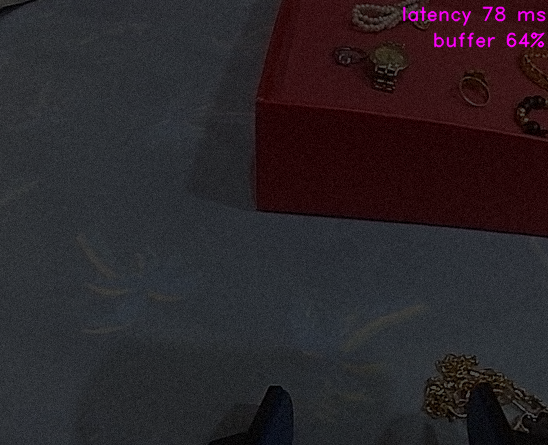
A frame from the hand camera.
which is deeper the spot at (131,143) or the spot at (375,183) the spot at (131,143)
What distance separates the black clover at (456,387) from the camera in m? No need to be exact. 0.14 meters
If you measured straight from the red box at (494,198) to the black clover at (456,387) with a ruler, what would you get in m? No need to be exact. 0.07 meters
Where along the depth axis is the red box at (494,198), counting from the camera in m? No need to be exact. 0.17 meters
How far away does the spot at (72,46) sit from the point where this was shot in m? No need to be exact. 0.28 meters
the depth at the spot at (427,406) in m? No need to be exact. 0.13 meters
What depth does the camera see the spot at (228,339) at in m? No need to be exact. 0.15 meters
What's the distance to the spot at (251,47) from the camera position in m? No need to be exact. 0.27 meters
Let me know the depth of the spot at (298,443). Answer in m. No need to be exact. 0.13 meters
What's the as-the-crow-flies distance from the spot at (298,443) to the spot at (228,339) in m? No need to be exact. 0.04 meters
